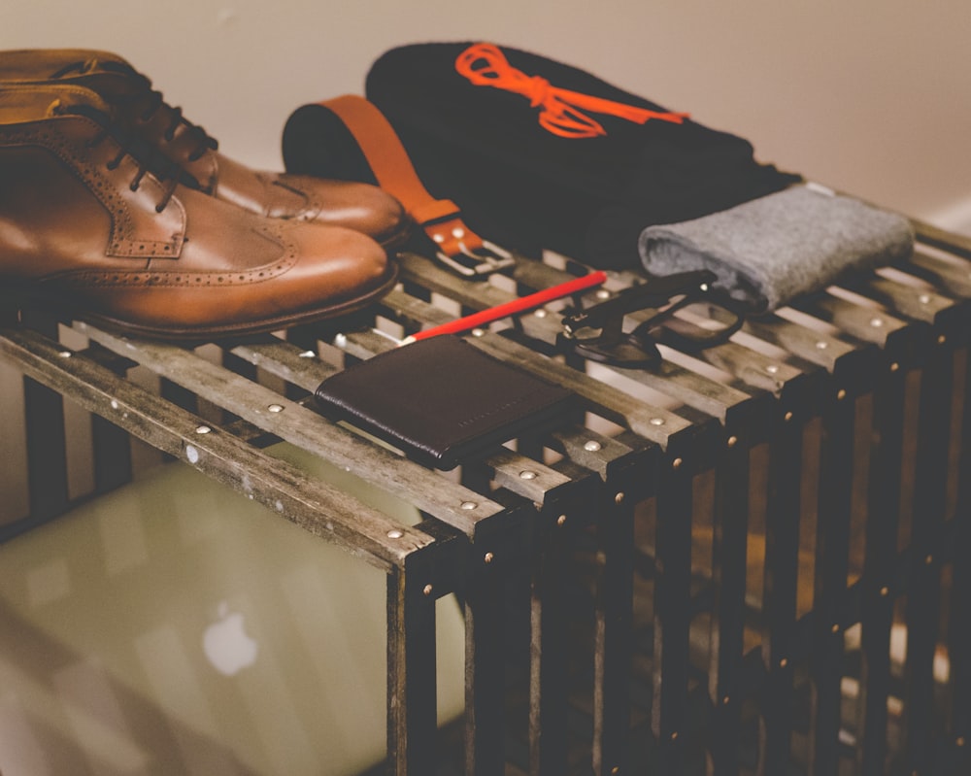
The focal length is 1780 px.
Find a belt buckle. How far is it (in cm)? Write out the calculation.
Location: (478, 260)
Endpoints: (439, 260), (515, 258)
Size in pixels = √((515 − 439)² + (260 − 258)²) = 76 px
Actual size ≈ 4.3 cm
Distance = focal length × actual size ÷ size in pixels = 1780 × 4.3 ÷ 76 = 100.7 cm
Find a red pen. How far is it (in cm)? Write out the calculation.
Location: (512, 307)
Endpoints: (401, 342), (605, 276)
Size in pixels = √((605 − 401)² + (342 − 276)²) = 214 px
Actual size ≈ 11.2 cm
Distance = focal length × actual size ÷ size in pixels = 1780 × 11.2 ÷ 214 = 93.2 cm
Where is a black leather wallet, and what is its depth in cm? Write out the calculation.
Location: (442, 399)
Endpoints: (316, 393), (568, 405)
Size in pixels = √((568 − 316)² + (405 − 393)²) = 252 px
Actual size ≈ 11.6 cm
Distance = focal length × actual size ÷ size in pixels = 1780 × 11.6 ÷ 252 = 81.9 cm
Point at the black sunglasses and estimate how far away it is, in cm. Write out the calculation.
Location: (652, 321)
Endpoints: (558, 341), (739, 306)
Size in pixels = √((739 − 558)² + (341 − 306)²) = 184 px
Actual size ≈ 9.3 cm
Distance = focal length × actual size ÷ size in pixels = 1780 × 9.3 ÷ 184 = 90.0 cm
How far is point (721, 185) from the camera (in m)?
1.01
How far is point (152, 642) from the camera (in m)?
0.95
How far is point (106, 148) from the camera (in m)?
0.88
